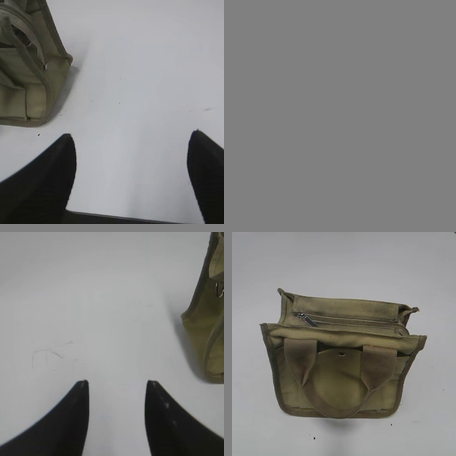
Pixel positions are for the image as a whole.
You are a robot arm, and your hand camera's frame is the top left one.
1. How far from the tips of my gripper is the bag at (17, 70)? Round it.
26 cm
